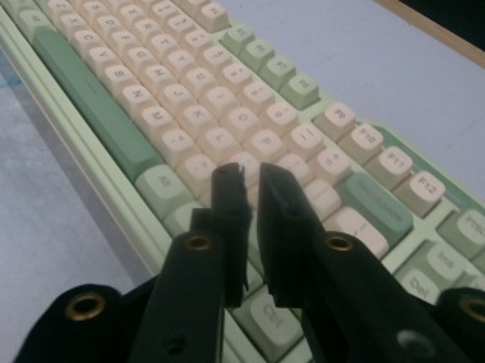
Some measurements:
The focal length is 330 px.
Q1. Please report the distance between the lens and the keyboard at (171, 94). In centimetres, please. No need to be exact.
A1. 18 centimetres

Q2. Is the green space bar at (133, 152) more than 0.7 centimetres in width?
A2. yes

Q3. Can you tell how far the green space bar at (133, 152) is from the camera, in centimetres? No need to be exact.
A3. 15 centimetres

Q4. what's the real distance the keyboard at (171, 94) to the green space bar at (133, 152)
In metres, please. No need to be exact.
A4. 0.04 metres

